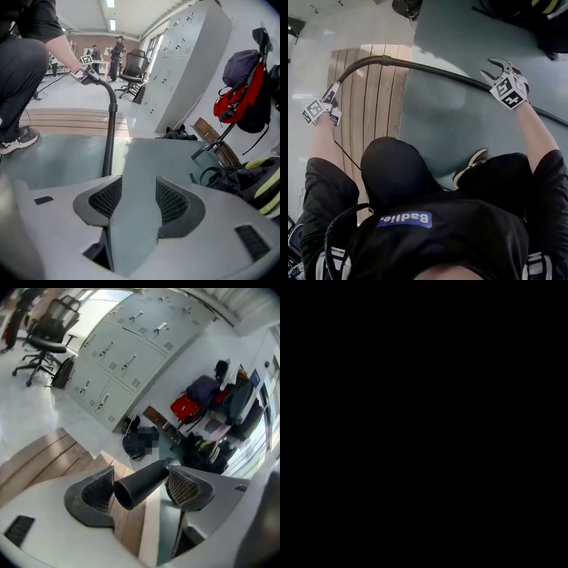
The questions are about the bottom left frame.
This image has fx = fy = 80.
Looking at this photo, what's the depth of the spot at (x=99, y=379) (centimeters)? Looks like 70.4 cm.
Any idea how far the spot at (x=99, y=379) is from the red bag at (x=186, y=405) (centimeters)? Roughly 91.5 cm.
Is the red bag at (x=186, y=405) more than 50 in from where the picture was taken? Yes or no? No.
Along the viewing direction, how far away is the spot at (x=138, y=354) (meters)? That's 0.564 m.
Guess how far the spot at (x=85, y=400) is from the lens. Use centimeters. Approximately 81.2 cm.
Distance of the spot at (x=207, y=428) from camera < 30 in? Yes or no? No.
